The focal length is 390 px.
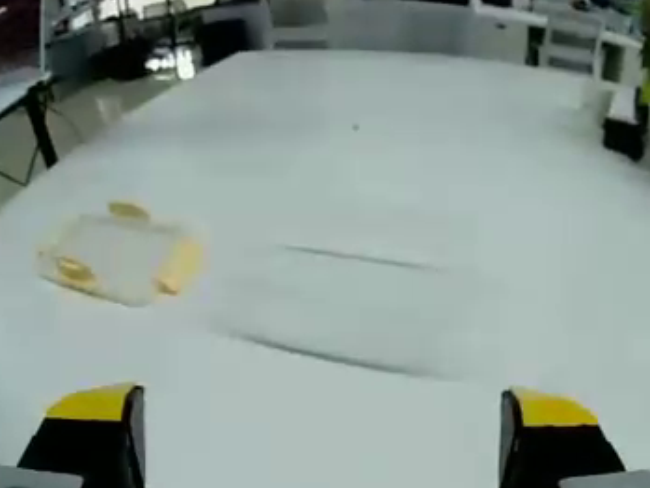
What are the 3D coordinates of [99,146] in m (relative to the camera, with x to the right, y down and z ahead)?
(-0.407, -0.172, 0.614)

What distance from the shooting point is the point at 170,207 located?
436 mm

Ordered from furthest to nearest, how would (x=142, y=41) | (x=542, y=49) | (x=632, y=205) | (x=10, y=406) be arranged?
(x=142, y=41), (x=542, y=49), (x=632, y=205), (x=10, y=406)

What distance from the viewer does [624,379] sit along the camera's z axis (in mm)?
224

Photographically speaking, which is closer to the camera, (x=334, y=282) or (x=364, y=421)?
(x=364, y=421)

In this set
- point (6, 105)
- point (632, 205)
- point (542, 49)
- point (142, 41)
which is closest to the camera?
point (632, 205)

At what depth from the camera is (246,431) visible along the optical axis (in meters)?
0.229

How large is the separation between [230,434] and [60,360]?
16.6 cm

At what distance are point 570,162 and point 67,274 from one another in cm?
63.8

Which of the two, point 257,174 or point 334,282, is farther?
point 257,174

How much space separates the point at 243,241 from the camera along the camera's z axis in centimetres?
38.0

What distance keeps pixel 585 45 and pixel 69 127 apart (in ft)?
14.702

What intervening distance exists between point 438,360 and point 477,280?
0.092 metres

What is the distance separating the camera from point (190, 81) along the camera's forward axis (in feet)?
2.980

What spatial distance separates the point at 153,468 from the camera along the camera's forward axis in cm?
20.4

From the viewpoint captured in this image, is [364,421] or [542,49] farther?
[542,49]

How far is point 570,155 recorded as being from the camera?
0.498 m

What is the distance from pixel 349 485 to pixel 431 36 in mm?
1161

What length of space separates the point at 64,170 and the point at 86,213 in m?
0.194

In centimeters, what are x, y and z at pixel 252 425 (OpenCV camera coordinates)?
(-4.6, 11.7, 23.2)

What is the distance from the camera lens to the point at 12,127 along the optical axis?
3316 millimetres

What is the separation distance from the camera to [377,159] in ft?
1.642

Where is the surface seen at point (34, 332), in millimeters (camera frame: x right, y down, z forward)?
(-266, 86, 286)
